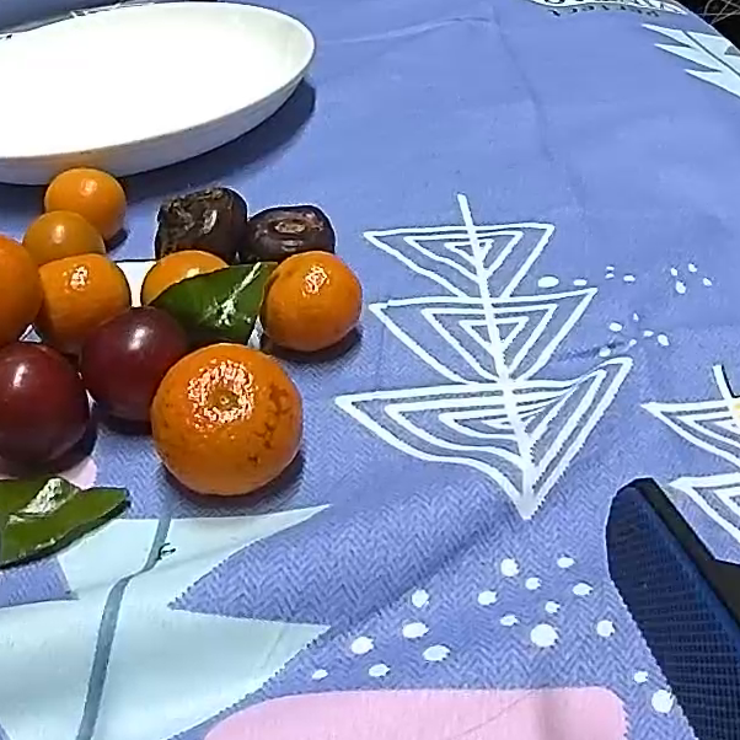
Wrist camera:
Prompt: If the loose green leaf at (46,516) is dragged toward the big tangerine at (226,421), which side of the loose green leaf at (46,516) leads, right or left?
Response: right

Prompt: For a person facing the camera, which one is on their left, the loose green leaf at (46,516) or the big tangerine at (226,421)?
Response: the big tangerine

